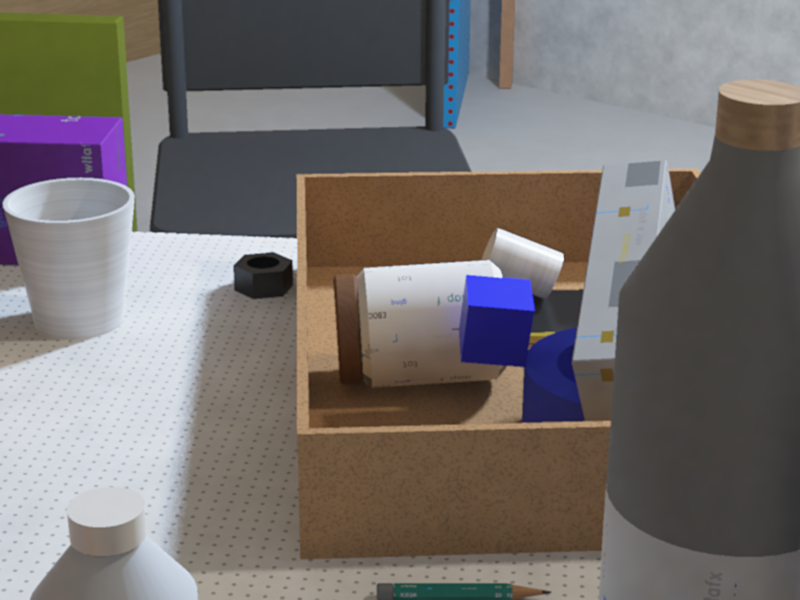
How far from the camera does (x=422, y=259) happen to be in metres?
1.196

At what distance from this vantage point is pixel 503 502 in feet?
2.712

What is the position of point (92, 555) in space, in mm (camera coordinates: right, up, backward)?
(-118, -98, -609)

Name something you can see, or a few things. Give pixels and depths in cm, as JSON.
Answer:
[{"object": "pencil", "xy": [454, 591], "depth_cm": 79.5}, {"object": "jar", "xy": [405, 325], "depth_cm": 96.6}]

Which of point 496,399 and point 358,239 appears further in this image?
point 358,239

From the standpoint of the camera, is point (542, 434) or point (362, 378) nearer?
point (542, 434)

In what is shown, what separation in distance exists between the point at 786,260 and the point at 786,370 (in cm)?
3.7

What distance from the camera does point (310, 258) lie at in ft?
3.904

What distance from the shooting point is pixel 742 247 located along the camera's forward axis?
52.8cm

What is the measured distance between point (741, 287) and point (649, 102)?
11.656 feet

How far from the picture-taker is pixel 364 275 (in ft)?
3.232

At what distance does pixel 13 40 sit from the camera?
115.70 inches

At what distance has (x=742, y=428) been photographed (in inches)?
21.09

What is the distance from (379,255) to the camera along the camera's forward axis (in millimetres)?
1192

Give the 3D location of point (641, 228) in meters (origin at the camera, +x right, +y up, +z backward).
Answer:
(0.140, 0.041, -0.916)

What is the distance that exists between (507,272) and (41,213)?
32.8 cm

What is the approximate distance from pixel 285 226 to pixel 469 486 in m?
1.206

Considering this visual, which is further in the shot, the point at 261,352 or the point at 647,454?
the point at 261,352
